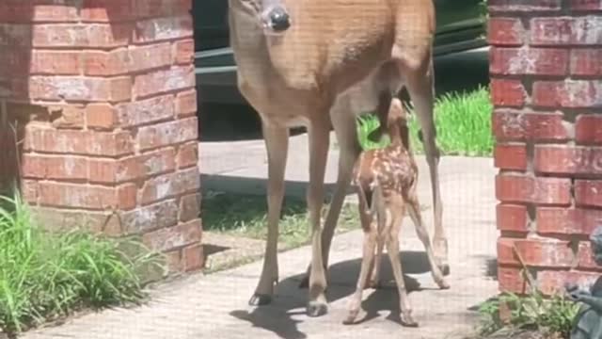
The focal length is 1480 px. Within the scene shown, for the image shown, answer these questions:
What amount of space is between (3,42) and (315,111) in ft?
5.24

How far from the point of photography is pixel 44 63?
20.7 ft

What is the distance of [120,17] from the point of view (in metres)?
6.15

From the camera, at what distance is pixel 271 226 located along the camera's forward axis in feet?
19.7

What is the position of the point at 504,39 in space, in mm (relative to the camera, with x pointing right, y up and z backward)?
(703, 449, -5105)

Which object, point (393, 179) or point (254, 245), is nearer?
point (393, 179)

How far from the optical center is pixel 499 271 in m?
5.29

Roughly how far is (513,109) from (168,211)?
1951 mm

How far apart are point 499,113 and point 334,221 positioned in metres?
1.29

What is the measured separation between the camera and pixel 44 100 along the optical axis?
6355mm

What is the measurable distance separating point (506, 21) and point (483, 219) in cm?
262

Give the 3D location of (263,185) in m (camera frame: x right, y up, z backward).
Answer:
(-0.22, -0.09, -8.95)

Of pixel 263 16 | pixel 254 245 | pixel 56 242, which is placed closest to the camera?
pixel 263 16

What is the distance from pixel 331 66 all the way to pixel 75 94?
1.15m

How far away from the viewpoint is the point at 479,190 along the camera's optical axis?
841 centimetres

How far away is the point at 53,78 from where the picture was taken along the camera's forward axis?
6.29 m

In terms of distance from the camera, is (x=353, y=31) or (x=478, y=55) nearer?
(x=353, y=31)

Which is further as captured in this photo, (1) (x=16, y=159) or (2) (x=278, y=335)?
(1) (x=16, y=159)

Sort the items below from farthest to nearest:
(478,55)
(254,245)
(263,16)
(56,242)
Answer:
(478,55), (254,245), (56,242), (263,16)

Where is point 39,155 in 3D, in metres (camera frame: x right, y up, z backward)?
(-1.13, 0.06, -6.43)

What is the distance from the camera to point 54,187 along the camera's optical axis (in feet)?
21.0

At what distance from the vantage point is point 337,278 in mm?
6484

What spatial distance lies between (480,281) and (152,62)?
1679mm
